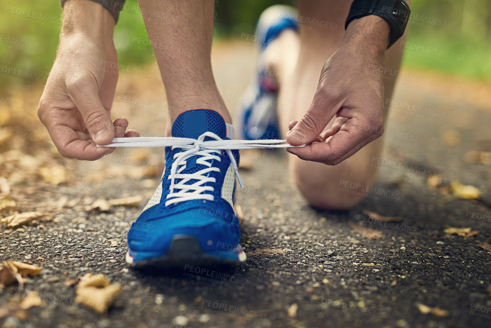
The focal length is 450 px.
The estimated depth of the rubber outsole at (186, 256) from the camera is 16 inches.
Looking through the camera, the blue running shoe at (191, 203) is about 17 inches away.
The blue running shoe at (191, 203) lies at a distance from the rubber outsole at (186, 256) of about 2 inches.
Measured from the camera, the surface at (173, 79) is 19 inches away.
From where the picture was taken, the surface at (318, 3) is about 26 inches away.
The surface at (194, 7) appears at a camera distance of 19 inches.
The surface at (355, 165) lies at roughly 24 inches from the camera.
